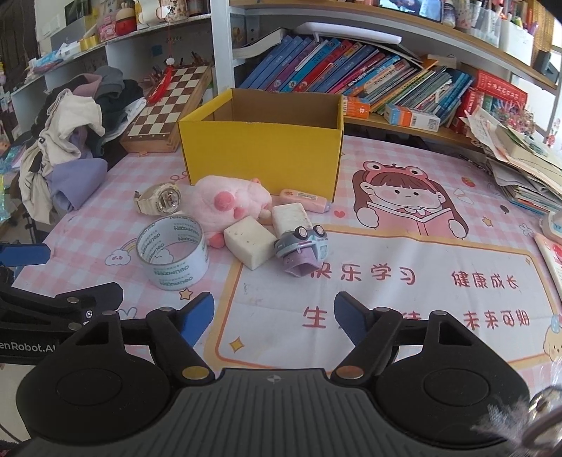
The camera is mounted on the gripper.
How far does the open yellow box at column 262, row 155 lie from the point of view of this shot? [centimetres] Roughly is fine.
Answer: 36 centimeters
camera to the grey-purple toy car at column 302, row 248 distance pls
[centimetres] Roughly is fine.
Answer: 27 centimeters
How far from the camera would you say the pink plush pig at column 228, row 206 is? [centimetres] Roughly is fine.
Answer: 28 centimeters
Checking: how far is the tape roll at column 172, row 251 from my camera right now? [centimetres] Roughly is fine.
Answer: 33 centimeters
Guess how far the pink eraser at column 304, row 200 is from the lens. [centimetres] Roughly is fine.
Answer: 37 centimeters
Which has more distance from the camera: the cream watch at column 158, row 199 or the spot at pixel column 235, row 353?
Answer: the cream watch at column 158, row 199
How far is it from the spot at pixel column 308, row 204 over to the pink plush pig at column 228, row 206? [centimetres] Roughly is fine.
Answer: 13 centimeters
